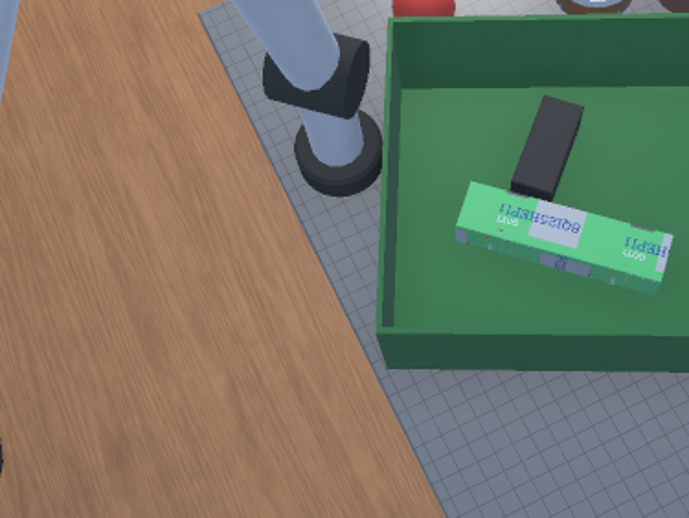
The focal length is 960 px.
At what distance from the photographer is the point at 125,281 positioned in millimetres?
1640

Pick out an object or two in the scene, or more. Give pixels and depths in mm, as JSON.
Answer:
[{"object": "box", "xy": [564, 237], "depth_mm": 874}, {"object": "block", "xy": [546, 149], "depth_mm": 903}]

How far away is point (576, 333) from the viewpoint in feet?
2.496

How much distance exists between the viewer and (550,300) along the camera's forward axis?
0.894m

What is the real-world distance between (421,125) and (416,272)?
0.158m

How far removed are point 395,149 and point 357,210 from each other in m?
0.074

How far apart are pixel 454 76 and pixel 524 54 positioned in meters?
0.077

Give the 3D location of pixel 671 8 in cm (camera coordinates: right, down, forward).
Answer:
(33.6, -25.8, 98.4)

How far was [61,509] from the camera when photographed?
1.515 m

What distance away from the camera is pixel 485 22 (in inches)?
34.51

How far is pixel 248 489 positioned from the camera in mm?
1490

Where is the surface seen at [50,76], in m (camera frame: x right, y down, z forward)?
(-0.534, -0.332, 1.803)

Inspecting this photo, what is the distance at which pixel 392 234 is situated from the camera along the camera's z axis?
88.5 cm

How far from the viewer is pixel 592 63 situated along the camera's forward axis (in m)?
0.927
